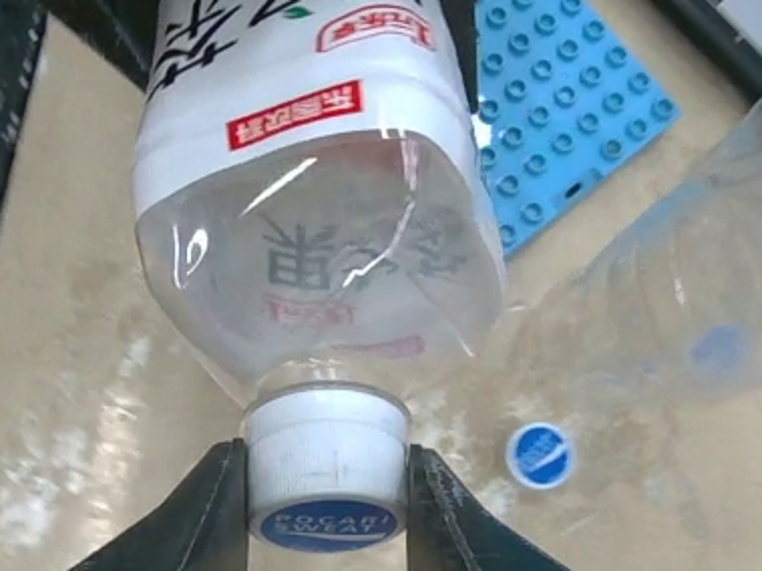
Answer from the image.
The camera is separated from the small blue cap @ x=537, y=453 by 34 cm.
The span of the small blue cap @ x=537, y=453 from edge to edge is 3 cm.
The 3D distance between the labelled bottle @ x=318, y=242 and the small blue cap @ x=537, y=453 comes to 22 cm.
